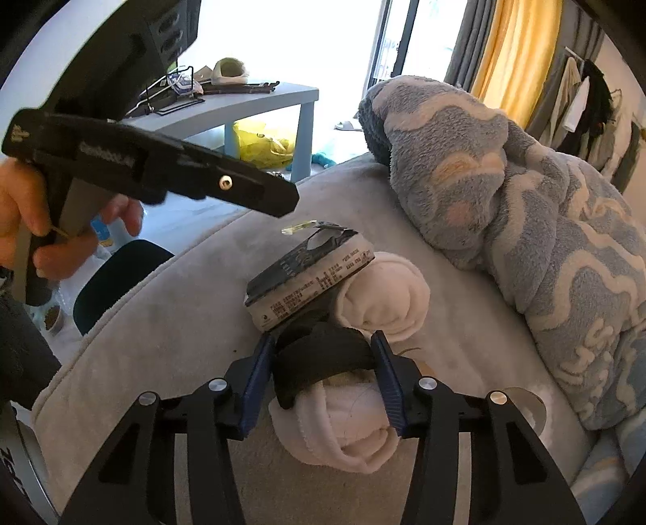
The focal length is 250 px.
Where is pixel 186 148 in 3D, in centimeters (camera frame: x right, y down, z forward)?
(-4.7, -4.3, 6.8)

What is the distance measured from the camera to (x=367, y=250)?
123mm

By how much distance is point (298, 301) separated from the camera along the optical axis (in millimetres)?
119

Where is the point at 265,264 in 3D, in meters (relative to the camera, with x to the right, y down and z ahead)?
(-0.042, -0.006, 0.181)

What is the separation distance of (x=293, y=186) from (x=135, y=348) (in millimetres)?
140

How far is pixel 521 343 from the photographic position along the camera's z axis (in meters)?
0.180

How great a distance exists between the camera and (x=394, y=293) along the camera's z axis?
13.7 cm

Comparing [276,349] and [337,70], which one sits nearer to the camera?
[276,349]

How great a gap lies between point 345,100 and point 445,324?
2.117 metres

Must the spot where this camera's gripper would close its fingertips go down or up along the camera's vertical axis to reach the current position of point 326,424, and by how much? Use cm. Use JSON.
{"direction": "down", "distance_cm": 2.4}

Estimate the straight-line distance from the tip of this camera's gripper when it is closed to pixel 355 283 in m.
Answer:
0.035

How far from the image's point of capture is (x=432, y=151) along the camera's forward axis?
0.168 metres

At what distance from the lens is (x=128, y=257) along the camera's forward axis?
36.7 cm

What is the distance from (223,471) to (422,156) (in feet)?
0.723

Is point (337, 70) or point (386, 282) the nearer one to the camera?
point (386, 282)

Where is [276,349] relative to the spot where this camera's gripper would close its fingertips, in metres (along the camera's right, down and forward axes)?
(-0.023, 0.001, -0.013)

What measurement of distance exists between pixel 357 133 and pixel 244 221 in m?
1.748

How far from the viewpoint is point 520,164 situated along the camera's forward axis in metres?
0.169

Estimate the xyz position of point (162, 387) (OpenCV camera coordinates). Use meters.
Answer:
(-0.092, 0.066, 0.110)

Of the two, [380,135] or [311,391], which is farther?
[380,135]

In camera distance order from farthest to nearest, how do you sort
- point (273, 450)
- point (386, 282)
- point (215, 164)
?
point (386, 282)
point (273, 450)
point (215, 164)

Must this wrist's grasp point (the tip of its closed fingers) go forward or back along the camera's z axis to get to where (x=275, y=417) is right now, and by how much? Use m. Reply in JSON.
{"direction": "back", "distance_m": 0.022}

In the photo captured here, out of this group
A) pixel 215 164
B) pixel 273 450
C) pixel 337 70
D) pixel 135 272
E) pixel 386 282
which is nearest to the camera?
pixel 215 164

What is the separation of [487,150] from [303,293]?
0.610ft

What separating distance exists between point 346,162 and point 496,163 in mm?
252

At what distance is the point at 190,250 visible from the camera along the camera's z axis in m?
0.194

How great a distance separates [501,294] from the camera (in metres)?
0.215
